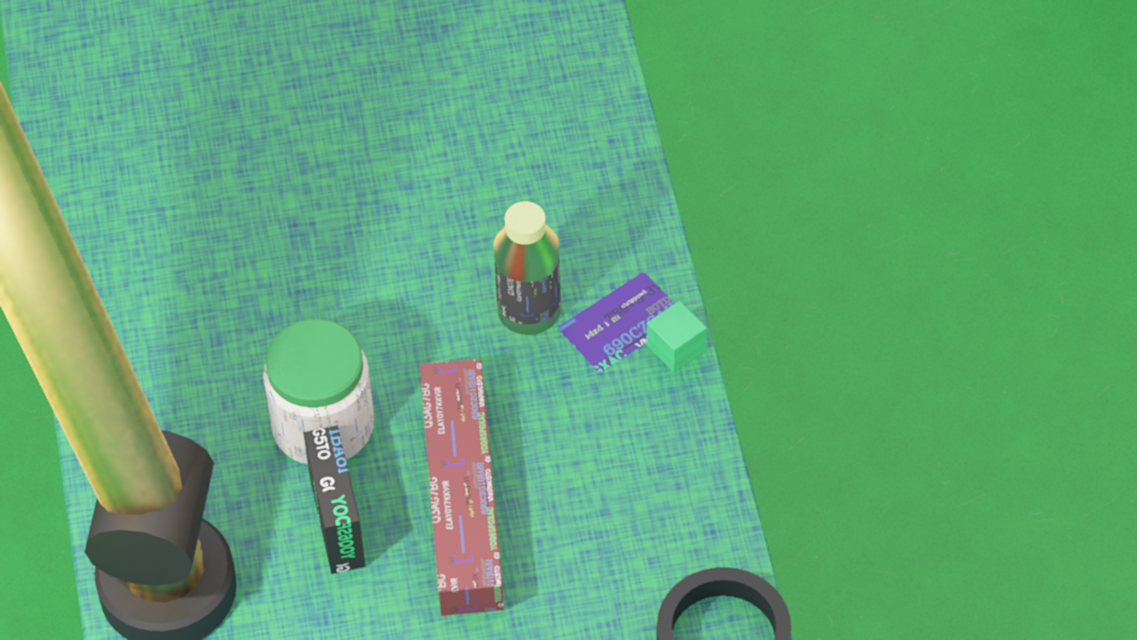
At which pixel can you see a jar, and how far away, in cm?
[318,386], 258.9 cm

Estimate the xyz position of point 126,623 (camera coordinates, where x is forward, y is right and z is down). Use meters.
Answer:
(2.554, -0.322, 0.221)

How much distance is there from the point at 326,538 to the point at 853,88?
129.8 cm

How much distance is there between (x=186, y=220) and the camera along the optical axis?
2792 mm

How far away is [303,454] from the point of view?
8.683ft

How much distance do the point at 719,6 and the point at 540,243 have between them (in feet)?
3.832

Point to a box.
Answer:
(334,500)

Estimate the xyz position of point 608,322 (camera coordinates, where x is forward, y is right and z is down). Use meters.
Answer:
(2.731, 0.031, 0.002)

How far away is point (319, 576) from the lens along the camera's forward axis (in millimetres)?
2609

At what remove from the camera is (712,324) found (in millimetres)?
3539

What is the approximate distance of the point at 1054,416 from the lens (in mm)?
3472

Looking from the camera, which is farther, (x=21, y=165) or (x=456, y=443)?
(x=456, y=443)

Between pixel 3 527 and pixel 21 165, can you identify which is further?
pixel 3 527

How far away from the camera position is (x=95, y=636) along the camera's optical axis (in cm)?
258.4

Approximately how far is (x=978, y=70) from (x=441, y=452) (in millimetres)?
1264

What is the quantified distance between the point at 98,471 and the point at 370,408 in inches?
11.70

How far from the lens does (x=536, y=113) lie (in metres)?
2.846

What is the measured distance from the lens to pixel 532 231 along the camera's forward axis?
263.2 centimetres

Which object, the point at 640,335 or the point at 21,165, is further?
the point at 640,335
